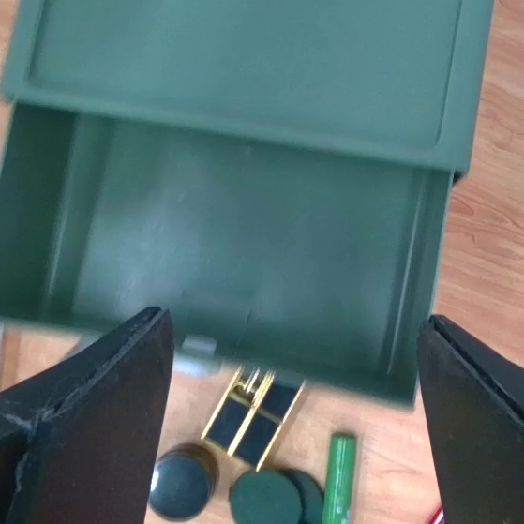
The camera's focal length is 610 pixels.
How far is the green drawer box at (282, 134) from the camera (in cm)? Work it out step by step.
True size ≈ 17.9 cm
Edges: (4, 94), (467, 162)
Apparent size = √((467 - 4)² + (162 - 94)²) = 468 px
Depth = focal length · true size / apparent size = 610 · 17.9 / 468 = 23.3 cm
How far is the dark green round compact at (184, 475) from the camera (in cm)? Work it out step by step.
True size ≈ 5.0 cm
Edges: (173, 520), (192, 444)
Apparent size = √((192 - 173)² + (520 - 444)²) = 78 px
Depth = focal length · true size / apparent size = 610 · 5.0 / 78 = 39.1 cm
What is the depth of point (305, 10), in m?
0.233
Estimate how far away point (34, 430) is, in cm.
7.6
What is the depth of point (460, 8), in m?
0.227
